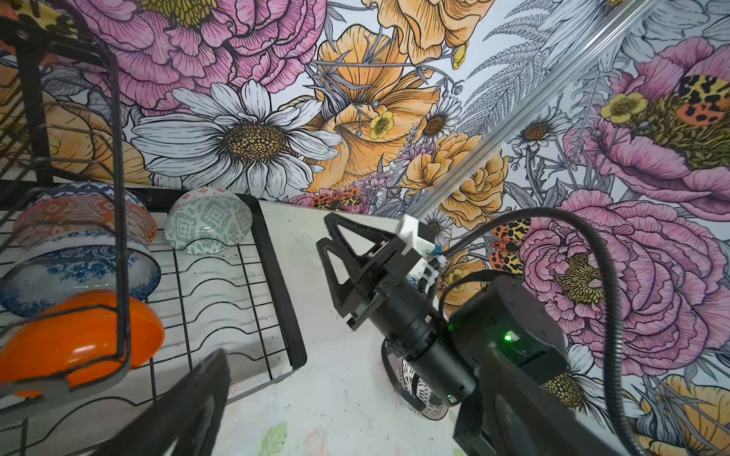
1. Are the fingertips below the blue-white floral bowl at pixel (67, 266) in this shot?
yes
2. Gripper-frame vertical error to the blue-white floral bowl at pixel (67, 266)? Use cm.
down 9
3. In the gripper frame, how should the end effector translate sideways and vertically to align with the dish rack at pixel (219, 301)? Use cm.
left 20, down 18
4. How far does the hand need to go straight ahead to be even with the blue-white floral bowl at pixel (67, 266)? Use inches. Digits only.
7
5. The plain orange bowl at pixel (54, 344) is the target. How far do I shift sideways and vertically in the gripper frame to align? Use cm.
left 26, down 10
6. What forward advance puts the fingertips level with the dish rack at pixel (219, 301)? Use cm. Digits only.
22
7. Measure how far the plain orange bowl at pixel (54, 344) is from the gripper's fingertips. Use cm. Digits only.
29
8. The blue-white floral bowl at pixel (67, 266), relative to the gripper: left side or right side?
left
